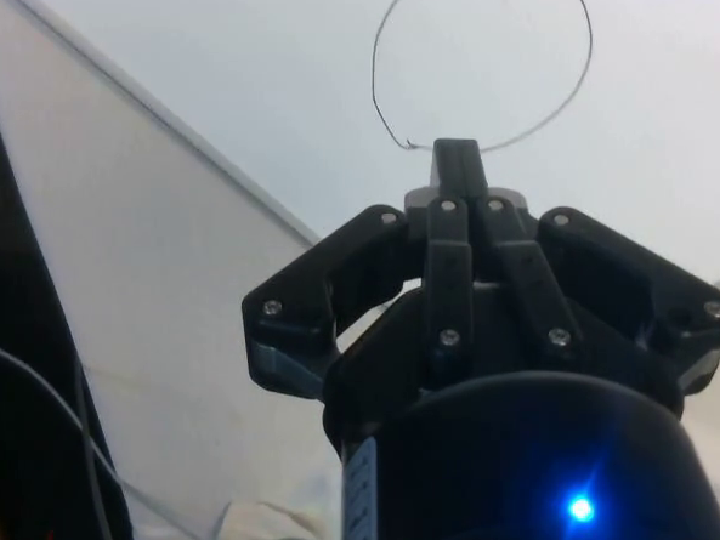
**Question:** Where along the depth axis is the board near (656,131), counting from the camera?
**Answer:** around 0.522 metres

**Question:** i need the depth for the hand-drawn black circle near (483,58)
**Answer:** around 0.495 metres

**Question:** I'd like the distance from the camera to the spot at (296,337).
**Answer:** around 0.152 metres

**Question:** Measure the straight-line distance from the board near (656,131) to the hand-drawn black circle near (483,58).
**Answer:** around 0.136 metres

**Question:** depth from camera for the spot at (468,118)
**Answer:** around 0.524 metres

